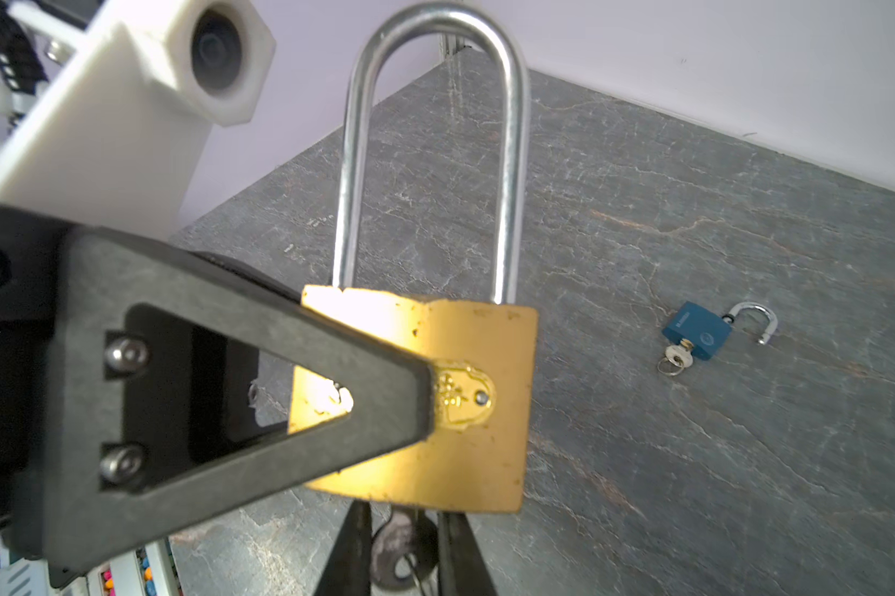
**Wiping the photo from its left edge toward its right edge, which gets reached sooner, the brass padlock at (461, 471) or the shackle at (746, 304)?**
the brass padlock

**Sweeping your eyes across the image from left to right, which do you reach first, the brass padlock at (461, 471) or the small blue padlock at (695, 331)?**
the brass padlock

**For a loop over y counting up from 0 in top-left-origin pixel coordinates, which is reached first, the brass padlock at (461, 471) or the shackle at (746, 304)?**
the shackle

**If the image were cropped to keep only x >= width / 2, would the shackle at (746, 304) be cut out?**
no

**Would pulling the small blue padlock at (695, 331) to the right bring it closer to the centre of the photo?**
no

